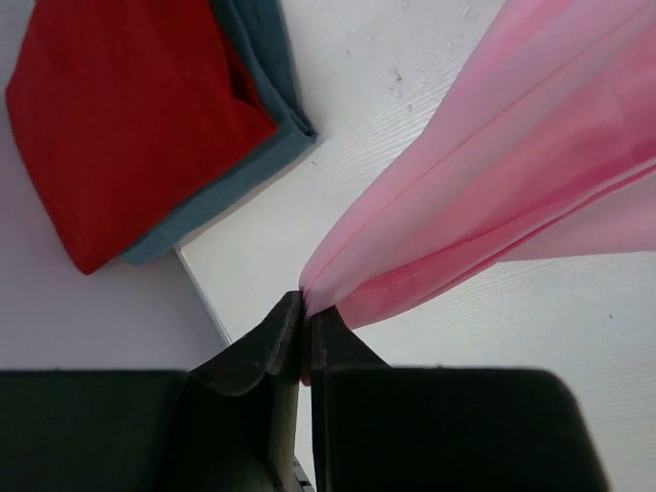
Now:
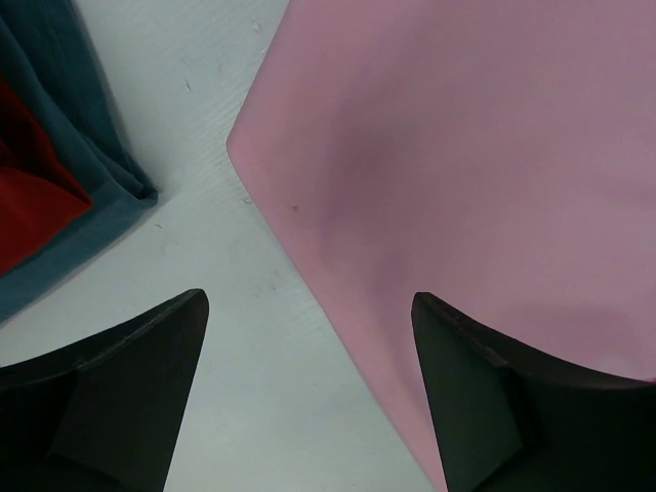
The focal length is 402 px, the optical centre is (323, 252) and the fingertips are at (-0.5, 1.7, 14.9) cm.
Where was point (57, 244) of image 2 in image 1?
[249, 164]
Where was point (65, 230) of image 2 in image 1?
[255, 152]
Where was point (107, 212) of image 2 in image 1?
[283, 142]
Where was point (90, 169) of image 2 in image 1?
[276, 110]
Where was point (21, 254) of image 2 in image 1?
[230, 163]
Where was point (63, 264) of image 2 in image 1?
[249, 182]
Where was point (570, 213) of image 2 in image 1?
out of view
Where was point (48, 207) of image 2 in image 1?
[252, 127]
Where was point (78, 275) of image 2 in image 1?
[256, 196]
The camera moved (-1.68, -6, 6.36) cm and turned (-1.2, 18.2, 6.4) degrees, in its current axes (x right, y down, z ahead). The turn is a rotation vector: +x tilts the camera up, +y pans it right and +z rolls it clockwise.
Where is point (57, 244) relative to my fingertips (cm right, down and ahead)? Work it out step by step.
Match in image 1: (249, 164)
Lens distortion: small
Corrected for the turn = (249, 164) rotated by (1.2, -18.2, -6.4) degrees = (91, 161)
Shift in y = 161 - 244 = -83 px
Pixels from centre = 161 - 252 = -91 px
Depth = (focal length * move down - pixels from centre * move ahead) / shift = (402 * (-6) - (-91) * 6.36) / (-83) = (-2412 - (-578.76)) / (-83) = -1833.24 / (-83) = 22.1 cm
Right of the camera ~ -14.9 cm
Down from the camera ~ -0.4 cm
Offset = (right, down, depth) - fingertips = (-14.9, -0.4, 22.1) - (-0.5, 1.7, 14.9) = (-14.4, -2.1, 7.2) cm
Is that point where the fingertips would close? no
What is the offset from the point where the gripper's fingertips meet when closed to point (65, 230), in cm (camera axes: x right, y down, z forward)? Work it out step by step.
Match in image 1: (255, 152)
Lens distortion: small
Corrected for the turn = (255, 152) rotated by (1.2, -18.2, -6.4) degrees = (97, 147)
Shift in y = 147 - 230 = -83 px
Pixels from centre = 147 - 252 = -105 px
Depth = (focal length * move down - pixels from centre * move ahead) / shift = (402 * (-6) - (-105) * 6.36) / (-83) = (-2412 - (-667.8)) / (-83) = -1744.2 / (-83) = 21.0 cm
Right of the camera ~ -13.7 cm
Down from the camera ~ -1.2 cm
Offset = (right, down, depth) - fingertips = (-13.7, -1.2, 21.0) - (-0.5, 1.7, 14.9) = (-13.2, -2.9, 6.1) cm
Is that point where the fingertips would close? no
